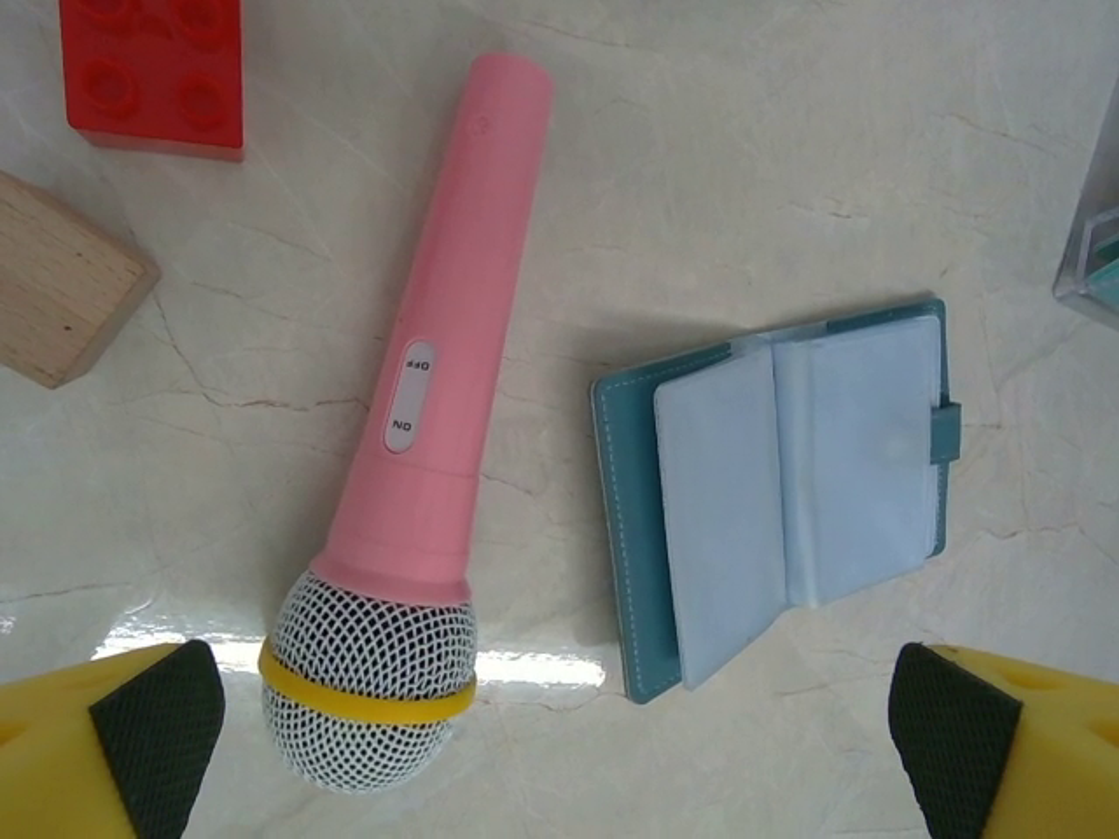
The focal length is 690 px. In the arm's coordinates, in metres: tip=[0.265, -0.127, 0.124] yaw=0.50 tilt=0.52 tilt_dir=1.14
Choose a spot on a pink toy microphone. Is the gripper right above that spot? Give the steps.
Pink toy microphone: pixel (446, 350)
Going straight down, the gripper lands at: (421, 533)
Offset right in the picture ~ 0.010 m
Offset up in the picture ~ 0.040 m
Picture right, in the arm's axes = (cos(yaw), sin(yaw)) = (cos(0.50), sin(0.50)) = (0.878, 0.479)
Picture up, in the arm's axes = (-sin(yaw), cos(yaw)) = (-0.479, 0.878)
Move = offset right * picture right + offset up * picture up = 0.010 * (0.878, 0.479) + 0.040 * (-0.479, 0.878) = (-0.010, 0.040) m
Goal = tip + move = (0.265, -0.127) + (-0.010, 0.040) = (0.255, -0.087) m
Length of the move = sqrt((-0.010)**2 + 0.040**2) = 0.041 m
Lined up (within 0.02 m)? 0.041 >= 0.02, so no
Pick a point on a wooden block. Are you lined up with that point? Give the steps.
Wooden block: pixel (62, 280)
Going straight down, the gripper lands at: (421, 533)
Offset right in the picture ~ -0.065 m
Offset up in the picture ~ 0.056 m
Picture right, in the arm's axes = (cos(yaw), sin(yaw)) = (cos(0.50), sin(0.50)) = (0.878, 0.479)
Picture up, in the arm's axes = (-sin(yaw), cos(yaw)) = (-0.479, 0.878)
Move = offset right * picture right + offset up * picture up = -0.065 * (0.878, 0.479) + 0.056 * (-0.479, 0.878) = (-0.084, 0.018) m
Goal = tip + move = (0.265, -0.127) + (-0.084, 0.018) = (0.181, -0.109) m
Length of the move = sqrt((-0.084)**2 + 0.018**2) = 0.086 m
Lined up (within 0.02 m)? 0.086 >= 0.02, so no
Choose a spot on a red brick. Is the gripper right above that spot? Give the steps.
Red brick: pixel (158, 70)
Going straight down, the gripper lands at: (421, 533)
Offset right in the picture ~ -0.047 m
Offset up in the picture ~ 0.098 m
Picture right, in the arm's axes = (cos(yaw), sin(yaw)) = (cos(0.50), sin(0.50)) = (0.878, 0.479)
Picture up, in the arm's axes = (-sin(yaw), cos(yaw)) = (-0.479, 0.878)
Move = offset right * picture right + offset up * picture up = -0.047 * (0.878, 0.479) + 0.098 * (-0.479, 0.878) = (-0.088, 0.064) m
Goal = tip + move = (0.265, -0.127) + (-0.088, 0.064) = (0.177, -0.063) m
Length of the move = sqrt((-0.088)**2 + 0.064**2) = 0.109 m
Lined up (within 0.02 m)? 0.109 >= 0.02, so no
